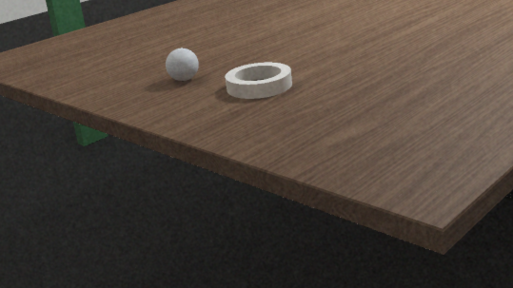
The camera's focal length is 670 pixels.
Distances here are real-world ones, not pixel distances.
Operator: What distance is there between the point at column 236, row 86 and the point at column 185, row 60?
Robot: 5.1 in
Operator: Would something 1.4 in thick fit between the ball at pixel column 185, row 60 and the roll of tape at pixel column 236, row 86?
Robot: yes
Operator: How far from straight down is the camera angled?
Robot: 66 deg
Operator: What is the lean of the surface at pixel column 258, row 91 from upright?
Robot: 0 deg
